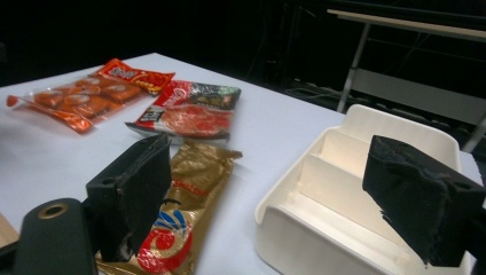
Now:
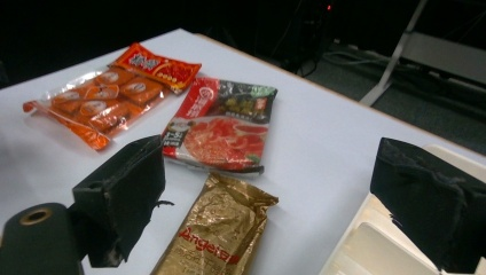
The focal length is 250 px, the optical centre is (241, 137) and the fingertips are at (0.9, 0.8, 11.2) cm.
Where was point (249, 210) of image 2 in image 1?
[217, 164]
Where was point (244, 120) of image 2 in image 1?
[213, 108]
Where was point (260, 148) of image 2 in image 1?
[227, 124]
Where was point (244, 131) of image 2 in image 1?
[213, 113]
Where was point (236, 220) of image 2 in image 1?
[207, 170]
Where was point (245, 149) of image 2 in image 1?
[214, 124]
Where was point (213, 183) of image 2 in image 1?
[187, 148]
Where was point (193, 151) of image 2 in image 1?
[169, 125]
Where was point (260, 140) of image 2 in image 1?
[227, 119]
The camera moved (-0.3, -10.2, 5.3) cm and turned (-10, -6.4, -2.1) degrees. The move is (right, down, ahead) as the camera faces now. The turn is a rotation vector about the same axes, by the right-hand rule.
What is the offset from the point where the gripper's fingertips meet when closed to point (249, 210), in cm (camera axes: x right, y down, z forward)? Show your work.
Match in image 1: (217, 164)
Lens distortion: small
Corrected for the turn = (217, 164) rotated by (10, 6.4, 2.1) degrees = (245, 120)
Disparity in y = 120 - 210 = -90 px
Pixels from centre = 120 - 137 = -17 px
Depth = (focal length * move down - pixels from centre * move ahead) / disparity = (250 * (-10.2) - (-17) * 5.3) / (-90) = (-2550 - (-90.1)) / (-90) = -2459.9 / (-90) = 27.3 cm
Right of the camera = (x - centre x) * depth / focal length = (249 - 241) * 27.3 / 250 = 0.9 cm
Down from the camera = (y - centre y) * depth / focal length = (210 - 137) * 27.3 / 250 = 8.0 cm
Offset = (right, down, depth) - fingertips = (0.9, 8.0, 27.3) - (0.9, 0.8, 11.2) = (0.0, 7.2, 16.1) cm
Between the fingers? no
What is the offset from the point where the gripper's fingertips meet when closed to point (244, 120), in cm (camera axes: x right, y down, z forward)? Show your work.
Match in image 1: (213, 108)
Lens distortion: small
Corrected for the turn = (213, 108) rotated by (10, 6.4, 2.1) degrees = (243, 62)
Disparity in y = 62 - 120 = -58 px
Pixels from centre = 62 - 137 = -75 px
Depth = (focal length * move down - pixels from centre * move ahead) / disparity = (250 * (-10.2) - (-75) * 5.3) / (-58) = (-2550 - (-397.5)) / (-58) = -2152.5 / (-58) = 37.1 cm
Right of the camera = (x - centre x) * depth / focal length = (244 - 241) * 37.1 / 250 = 0.4 cm
Down from the camera = (y - centre y) * depth / focal length = (120 - 137) * 37.1 / 250 = -2.5 cm
Offset = (right, down, depth) - fingertips = (0.4, -2.5, 37.1) - (0.9, 0.8, 11.2) = (-0.5, -3.3, 25.9) cm
Between the fingers? no
